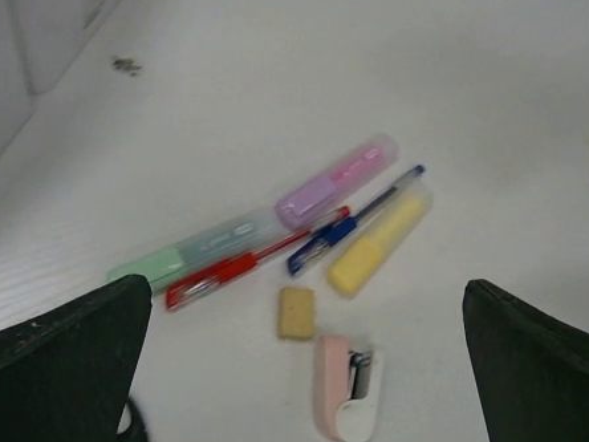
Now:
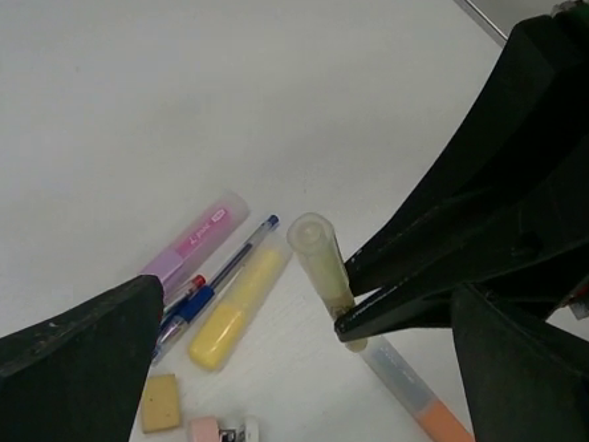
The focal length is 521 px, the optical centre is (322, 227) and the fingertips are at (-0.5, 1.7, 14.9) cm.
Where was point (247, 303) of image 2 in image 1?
[385, 241]
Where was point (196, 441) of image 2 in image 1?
[324, 356]
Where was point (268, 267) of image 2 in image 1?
[409, 212]
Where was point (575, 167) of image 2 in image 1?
out of view
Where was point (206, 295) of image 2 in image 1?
[349, 226]
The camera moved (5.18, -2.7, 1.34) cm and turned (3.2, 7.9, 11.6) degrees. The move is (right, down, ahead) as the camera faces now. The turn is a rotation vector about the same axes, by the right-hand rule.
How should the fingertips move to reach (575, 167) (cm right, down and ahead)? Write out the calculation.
Same point in image 1: out of view, so can't triangulate
Depth ≈ 13.3 cm
Right of the camera = (x - centre x) × depth / focal length = (575 - 322) × 13.3 / 521 = 6.5 cm
Down from the camera = (y - centre y) × depth / focal length = (167 - 227) × 13.3 / 521 = -1.5 cm
From the fingertips = (right, down, depth) - fingertips = (6.5, -1.5, 13.3) - (-0.5, 1.7, 14.9) = (7.0, -3.2, -1.6) cm
If I closed now, would that point be between the fingertips? no
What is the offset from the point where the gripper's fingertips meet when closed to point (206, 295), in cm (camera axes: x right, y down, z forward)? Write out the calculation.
Same point in image 1: (349, 226)
Lens distortion: small
Without the rotation = (349, 226) rotated by (-3.2, -7.9, -11.6) degrees = (280, 257)
Parallax in x = 280 - 206 = 74 px
Pixels from centre = 280 - 322 = -42 px
Depth = (focal length × move right - pixels from centre × move ahead) / parallax = (521 × 5.18 - (-42) × 1.34) / 74 = (2698.78 - (-56.28)) / 74 = 2755.06 / 74 = 37.2 cm
Right of the camera = (x - centre x) × depth / focal length = (206 - 322) × 37.2 / 521 = -8.3 cm
Down from the camera = (y - centre y) × depth / focal length = (295 - 227) × 37.2 / 521 = 4.9 cm
From the fingertips = (right, down, depth) - fingertips = (-8.3, 4.9, 37.2) - (-0.5, 1.7, 14.9) = (-7.8, 3.2, 22.3) cm
If I closed now, would that point be between the fingertips? no
